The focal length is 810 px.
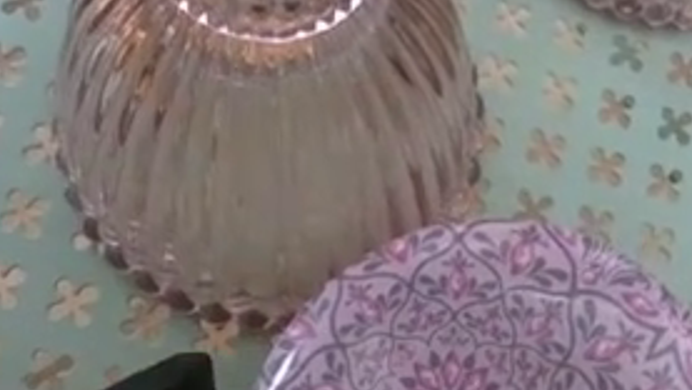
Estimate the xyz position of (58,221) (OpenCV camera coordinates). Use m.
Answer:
(-0.044, 0.004, 0.131)

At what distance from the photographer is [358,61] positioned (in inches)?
4.09

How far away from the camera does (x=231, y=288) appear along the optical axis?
124mm

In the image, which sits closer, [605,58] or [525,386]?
[525,386]

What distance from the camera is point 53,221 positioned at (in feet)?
0.43

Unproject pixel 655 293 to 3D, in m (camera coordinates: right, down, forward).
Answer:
(0.036, 0.012, 0.091)

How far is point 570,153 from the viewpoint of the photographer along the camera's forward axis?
5.44 inches

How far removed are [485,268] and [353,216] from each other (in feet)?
0.10

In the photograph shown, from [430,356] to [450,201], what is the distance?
0.04 meters

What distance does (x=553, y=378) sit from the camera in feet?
0.28

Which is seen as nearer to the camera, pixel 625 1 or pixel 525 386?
pixel 525 386

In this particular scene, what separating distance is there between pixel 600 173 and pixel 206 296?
0.07m

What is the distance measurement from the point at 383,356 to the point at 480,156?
57 millimetres

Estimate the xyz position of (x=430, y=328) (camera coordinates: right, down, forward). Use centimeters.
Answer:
(1.0, 1.5, 8.8)

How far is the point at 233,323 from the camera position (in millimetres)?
127

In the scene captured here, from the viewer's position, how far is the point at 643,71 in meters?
0.14

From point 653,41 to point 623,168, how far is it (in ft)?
0.08

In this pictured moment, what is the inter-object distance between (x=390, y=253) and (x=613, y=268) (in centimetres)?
2.6

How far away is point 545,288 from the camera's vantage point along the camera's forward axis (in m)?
0.09

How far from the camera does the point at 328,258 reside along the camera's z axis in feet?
0.39
